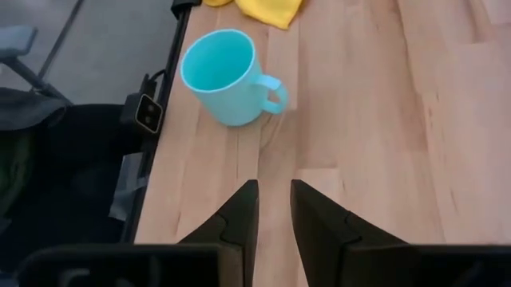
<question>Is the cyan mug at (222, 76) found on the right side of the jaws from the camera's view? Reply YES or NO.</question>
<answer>NO</answer>
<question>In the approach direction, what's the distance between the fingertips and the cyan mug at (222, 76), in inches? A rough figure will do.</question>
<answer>around 10 in</answer>
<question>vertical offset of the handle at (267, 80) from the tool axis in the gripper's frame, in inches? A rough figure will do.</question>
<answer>up 1 in</answer>
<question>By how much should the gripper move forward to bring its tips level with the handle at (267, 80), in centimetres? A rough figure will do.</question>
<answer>around 17 cm</answer>
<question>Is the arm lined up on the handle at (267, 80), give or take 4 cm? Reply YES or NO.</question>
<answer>YES</answer>
